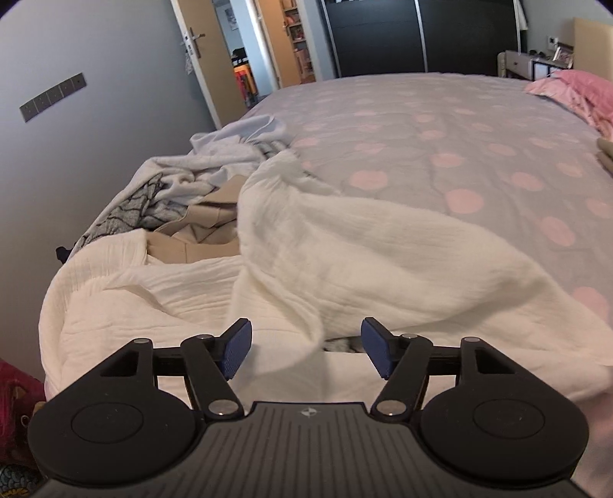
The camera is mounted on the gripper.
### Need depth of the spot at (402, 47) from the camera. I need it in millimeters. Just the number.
1862

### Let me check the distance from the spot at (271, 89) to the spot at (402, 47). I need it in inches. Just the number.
80.9

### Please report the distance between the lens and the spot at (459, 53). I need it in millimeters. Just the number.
1730

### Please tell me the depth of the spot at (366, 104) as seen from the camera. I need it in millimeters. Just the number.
905

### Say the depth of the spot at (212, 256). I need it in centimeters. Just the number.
30.6

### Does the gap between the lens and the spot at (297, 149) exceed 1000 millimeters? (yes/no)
no

